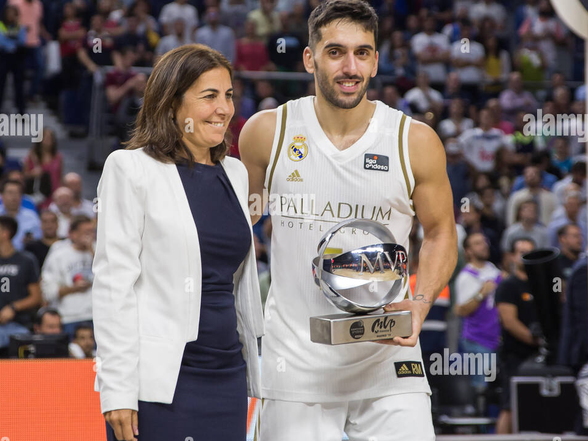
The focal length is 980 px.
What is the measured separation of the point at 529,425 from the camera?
21.5 ft

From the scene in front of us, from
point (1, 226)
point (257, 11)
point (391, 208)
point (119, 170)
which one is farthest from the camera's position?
point (257, 11)

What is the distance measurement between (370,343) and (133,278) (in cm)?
91

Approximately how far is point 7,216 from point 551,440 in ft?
14.3

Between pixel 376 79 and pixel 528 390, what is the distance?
5840mm

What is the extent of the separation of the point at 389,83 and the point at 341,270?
8791 millimetres

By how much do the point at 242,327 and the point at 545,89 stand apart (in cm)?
1010

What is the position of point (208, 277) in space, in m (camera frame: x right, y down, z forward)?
(-0.25, 0.17, 2.90)

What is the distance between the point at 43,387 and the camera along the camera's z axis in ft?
18.8

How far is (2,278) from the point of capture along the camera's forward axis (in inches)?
288

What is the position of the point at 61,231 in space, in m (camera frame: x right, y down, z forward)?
(-1.98, 0.09, 8.31)

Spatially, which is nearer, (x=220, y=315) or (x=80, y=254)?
(x=220, y=315)

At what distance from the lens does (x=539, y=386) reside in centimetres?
661

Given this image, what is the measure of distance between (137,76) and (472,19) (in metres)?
5.57

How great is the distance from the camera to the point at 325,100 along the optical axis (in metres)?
3.45

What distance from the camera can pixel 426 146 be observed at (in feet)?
11.3

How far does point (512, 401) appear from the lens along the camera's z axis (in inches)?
260

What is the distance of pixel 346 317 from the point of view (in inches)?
122

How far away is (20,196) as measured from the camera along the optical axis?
8.50 metres

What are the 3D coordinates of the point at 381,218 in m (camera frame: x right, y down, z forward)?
(0.30, -0.01, 3.40)

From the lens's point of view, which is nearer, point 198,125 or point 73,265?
point 198,125

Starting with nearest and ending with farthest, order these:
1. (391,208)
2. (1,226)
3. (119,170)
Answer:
(119,170) < (391,208) < (1,226)

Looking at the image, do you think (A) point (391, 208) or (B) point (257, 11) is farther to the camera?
(B) point (257, 11)
